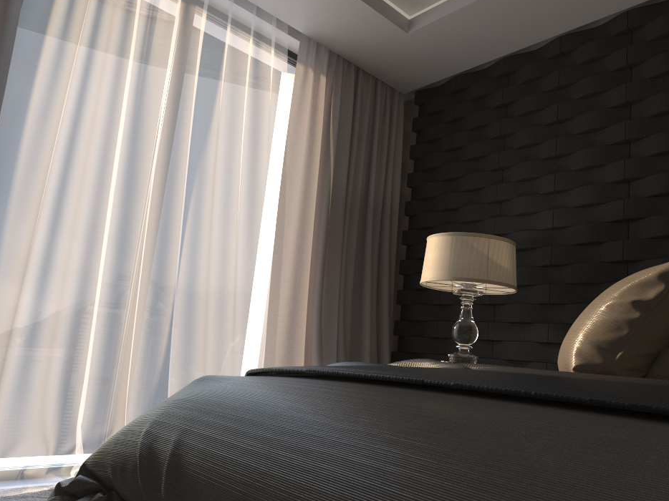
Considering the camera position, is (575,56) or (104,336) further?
(575,56)

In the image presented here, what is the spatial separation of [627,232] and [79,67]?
2.63 metres

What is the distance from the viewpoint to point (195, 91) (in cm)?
324

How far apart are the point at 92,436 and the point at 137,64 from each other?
173 cm

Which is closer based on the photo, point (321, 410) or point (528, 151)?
point (321, 410)

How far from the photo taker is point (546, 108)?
133 inches

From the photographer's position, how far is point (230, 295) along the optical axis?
3.37 metres

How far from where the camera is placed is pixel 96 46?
9.58ft

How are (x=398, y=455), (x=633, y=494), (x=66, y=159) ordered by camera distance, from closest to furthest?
1. (x=633, y=494)
2. (x=398, y=455)
3. (x=66, y=159)

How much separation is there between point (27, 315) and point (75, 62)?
1.12 meters

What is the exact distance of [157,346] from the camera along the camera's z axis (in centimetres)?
307

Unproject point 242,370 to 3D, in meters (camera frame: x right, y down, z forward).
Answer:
(-0.49, 0.64, 3.46)

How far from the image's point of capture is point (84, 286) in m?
2.84

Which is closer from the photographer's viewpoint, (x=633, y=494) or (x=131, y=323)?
(x=633, y=494)

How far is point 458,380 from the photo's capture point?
1.05 meters

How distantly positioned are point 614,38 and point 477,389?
2.79 meters

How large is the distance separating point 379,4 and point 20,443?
106 inches

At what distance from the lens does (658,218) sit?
272cm

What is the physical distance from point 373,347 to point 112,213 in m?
1.75

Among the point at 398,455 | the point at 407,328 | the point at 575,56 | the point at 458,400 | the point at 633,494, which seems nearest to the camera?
the point at 633,494

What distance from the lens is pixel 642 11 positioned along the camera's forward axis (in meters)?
2.99

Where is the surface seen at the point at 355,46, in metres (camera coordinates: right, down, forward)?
(0.13, -1.25, 3.85)

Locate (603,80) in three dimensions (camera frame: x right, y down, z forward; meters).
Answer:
(1.38, -0.88, 3.10)
